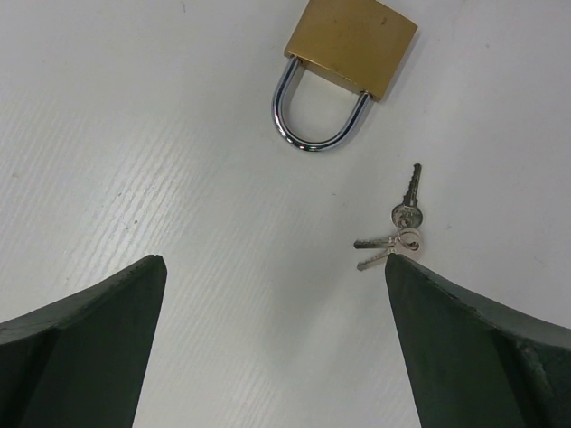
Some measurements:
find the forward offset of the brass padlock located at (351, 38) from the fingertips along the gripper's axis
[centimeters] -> 15.0 centimeters more.
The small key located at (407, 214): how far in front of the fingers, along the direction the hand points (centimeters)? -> Around 7.8 centimeters to go.
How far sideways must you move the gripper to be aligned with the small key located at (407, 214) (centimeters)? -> 8.3 centimeters right to line up with the small key located at (407, 214).
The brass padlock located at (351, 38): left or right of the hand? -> Pretty sure it's right.
